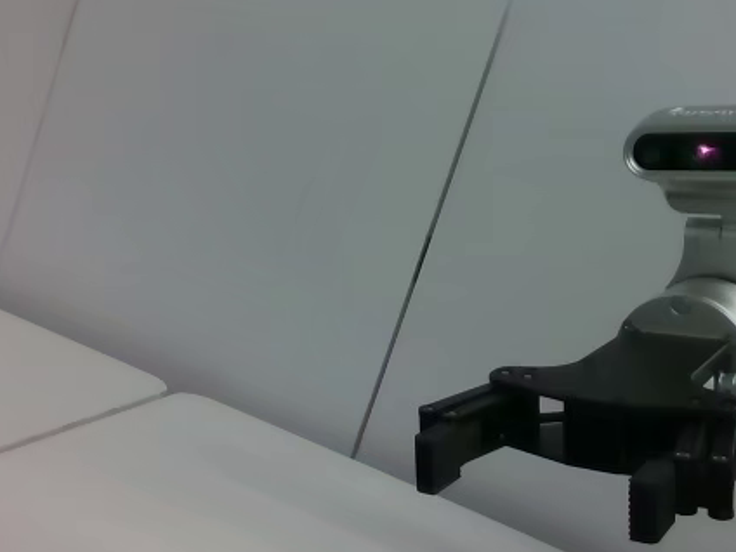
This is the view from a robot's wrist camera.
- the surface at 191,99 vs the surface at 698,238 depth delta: 40.2cm
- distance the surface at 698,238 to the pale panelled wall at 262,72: 48.6cm
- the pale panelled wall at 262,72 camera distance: 90.8cm
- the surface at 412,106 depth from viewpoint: 87.7cm
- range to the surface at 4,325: 93.2cm
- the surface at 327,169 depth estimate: 90.1cm
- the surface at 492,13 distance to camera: 85.2cm
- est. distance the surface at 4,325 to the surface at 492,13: 49.7cm
